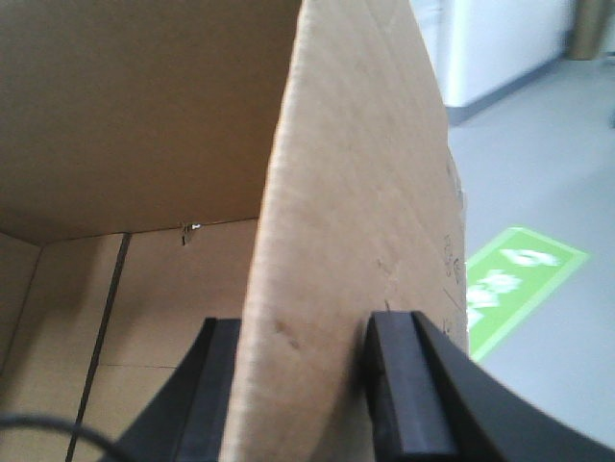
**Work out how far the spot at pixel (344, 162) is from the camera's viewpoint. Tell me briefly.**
Estimated at 10.9 centimeters.

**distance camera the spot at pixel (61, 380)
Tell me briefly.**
Depth: 37.9 centimeters.

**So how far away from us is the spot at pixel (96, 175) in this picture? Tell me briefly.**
Somewhere near 33.7 centimeters.

